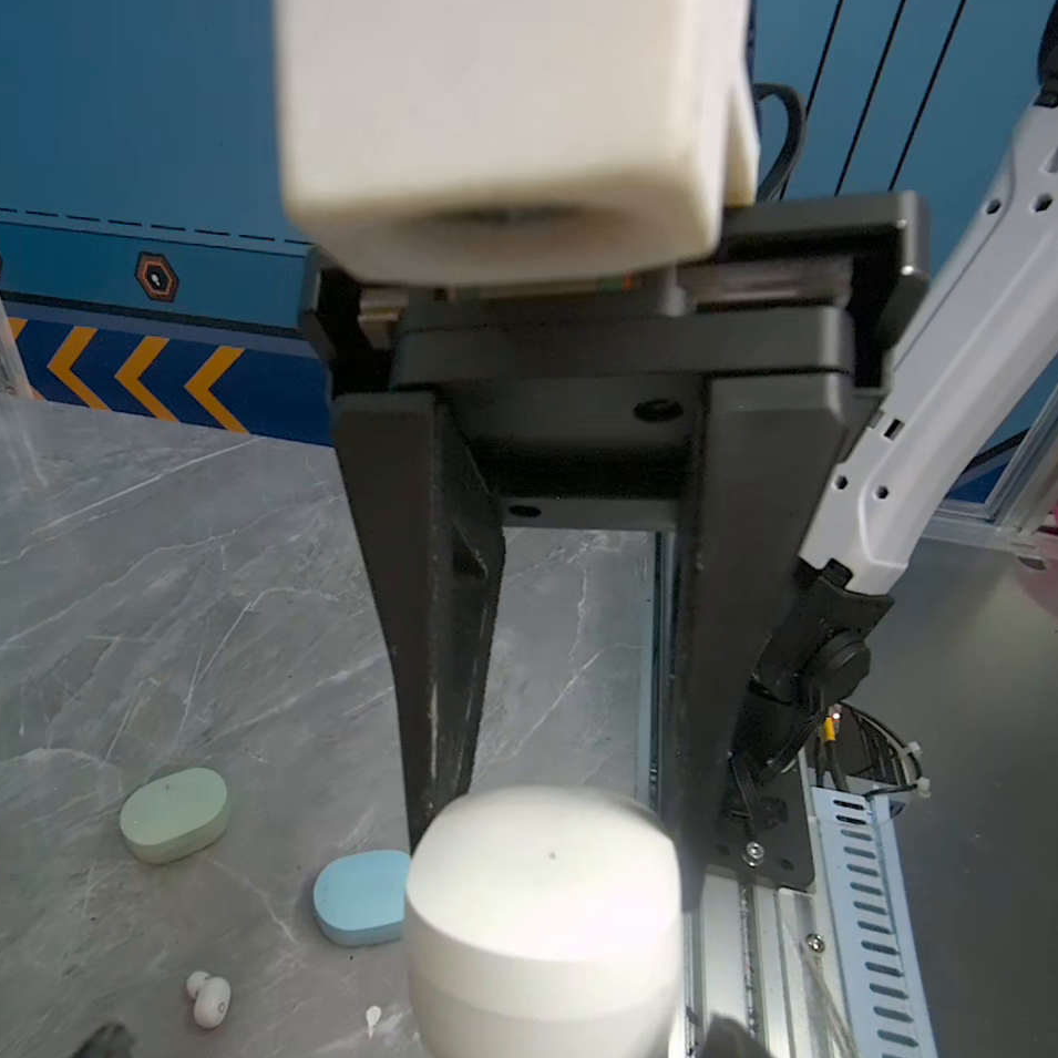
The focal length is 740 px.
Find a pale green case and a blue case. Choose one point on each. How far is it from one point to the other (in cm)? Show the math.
Pale green case: pixel (174, 813), depth ≈ 41.6 cm
Blue case: pixel (359, 896), depth ≈ 38.7 cm
Difference in the image plane ≈ 11.1 cm
Depth difference = 41.6 - 38.7 = 2.9 cm
Straight-line distance = √(difference in the image plane² + depth difference²) = √(11.1² + 2.9²) = 11.5 cm
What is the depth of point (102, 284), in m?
0.746
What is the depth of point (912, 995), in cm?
38.4
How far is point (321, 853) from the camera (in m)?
0.430
